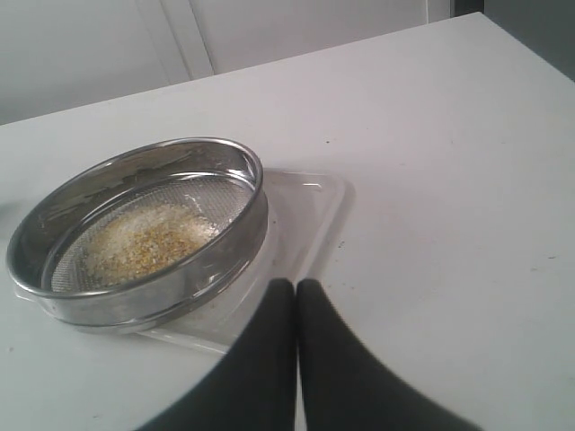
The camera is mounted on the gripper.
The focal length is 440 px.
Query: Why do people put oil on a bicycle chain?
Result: Oil reduces friction and helps keep the chain from wearing out or rusting.
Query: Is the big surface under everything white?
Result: Yes, the large surface is white.
Query: Is the white tray at [314, 202] nearer the camera than the sieve at [180, 278] is? (yes/no)
Result: no
Query: What's the z-distance of the surface at [121, 287] from the camera? Reply in plain English.
Result: Depth: 0.299 m.
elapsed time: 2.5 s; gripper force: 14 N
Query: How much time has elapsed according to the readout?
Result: The elapsed time is 2.5 s.
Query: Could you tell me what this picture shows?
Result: A round metal sieve holding some pale golden grains rests on a whitish tray on a white surface, with a dark pointed shape in the foreground.
Query: How far apart, point to point, are the grains at [145, 241] and the surface at [121, 287]? Reply in plain English.
Result: About 0.082 m.
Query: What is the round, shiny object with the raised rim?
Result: A metal sieve
